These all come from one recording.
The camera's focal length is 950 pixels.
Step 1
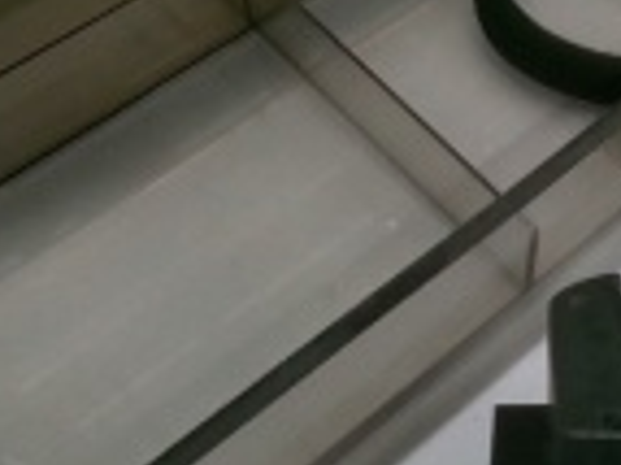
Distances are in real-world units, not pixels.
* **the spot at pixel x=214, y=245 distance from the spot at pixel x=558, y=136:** 2 in.
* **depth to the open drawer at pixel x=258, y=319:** 5 in.
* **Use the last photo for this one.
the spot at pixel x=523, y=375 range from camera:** 5 in.
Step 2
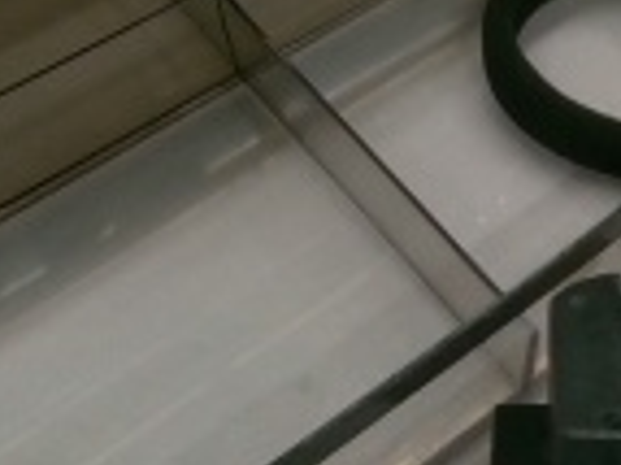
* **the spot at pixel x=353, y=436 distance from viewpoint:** 4 in.
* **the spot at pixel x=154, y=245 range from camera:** 5 in.
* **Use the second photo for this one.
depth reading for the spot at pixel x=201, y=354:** 5 in.
